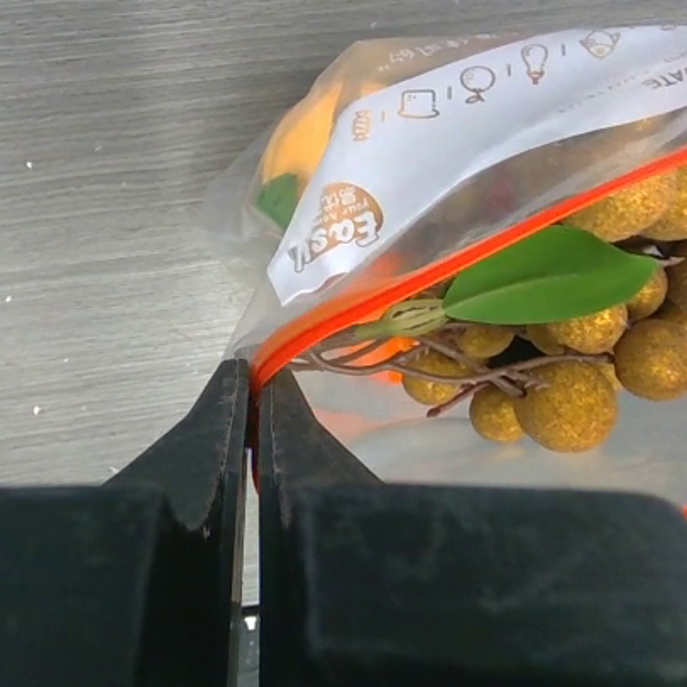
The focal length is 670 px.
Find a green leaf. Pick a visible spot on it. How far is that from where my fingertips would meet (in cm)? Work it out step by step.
Where the fingertips would meet: at (247, 377), depth ≈ 14.9 cm
Green leaf: at (564, 273), depth ≈ 16.7 cm
Ahead = object depth − fingertip depth = 16.7 − 14.9 = 1.8 cm
Right of the fingertips ≈ 8.0 cm
Down from the fingertips ≈ -2.4 cm
Total distance = √(ahead² + right² + down²) = √(1.8² + 8.0² + (-2.4)²) = 8.5 cm
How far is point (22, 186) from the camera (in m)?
0.347
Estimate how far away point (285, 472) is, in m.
0.085
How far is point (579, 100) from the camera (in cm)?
15.5
